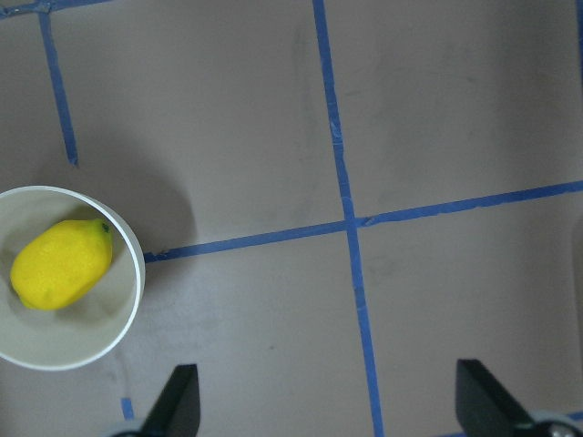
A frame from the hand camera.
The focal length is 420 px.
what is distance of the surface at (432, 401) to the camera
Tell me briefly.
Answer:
The distance from the camera to the surface at (432, 401) is 462 millimeters.
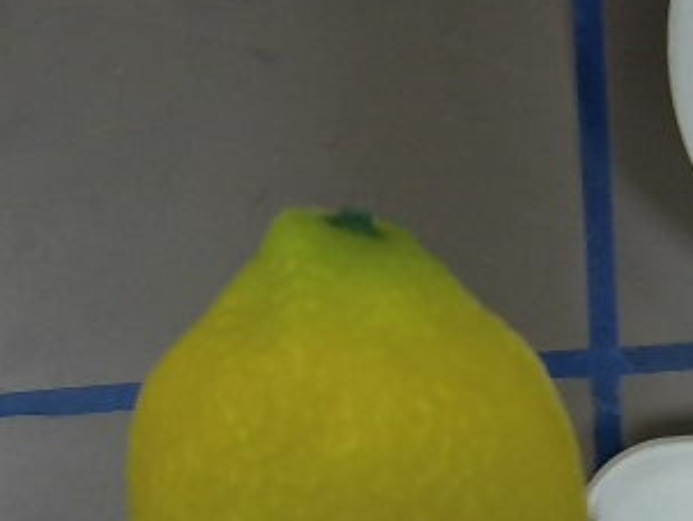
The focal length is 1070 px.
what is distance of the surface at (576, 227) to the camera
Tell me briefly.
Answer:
The distance from the camera to the surface at (576, 227) is 373 millimeters.
